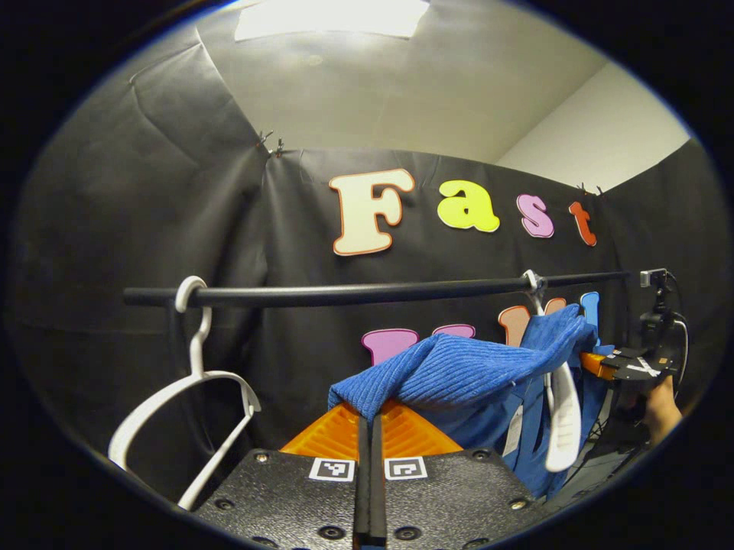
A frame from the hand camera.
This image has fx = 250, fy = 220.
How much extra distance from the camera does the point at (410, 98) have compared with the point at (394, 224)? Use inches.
23.8 in
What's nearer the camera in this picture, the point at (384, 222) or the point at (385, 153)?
the point at (384, 222)
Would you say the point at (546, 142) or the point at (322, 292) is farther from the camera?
the point at (546, 142)
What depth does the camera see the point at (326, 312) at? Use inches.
24.1 in
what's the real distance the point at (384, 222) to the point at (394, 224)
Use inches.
1.1 in
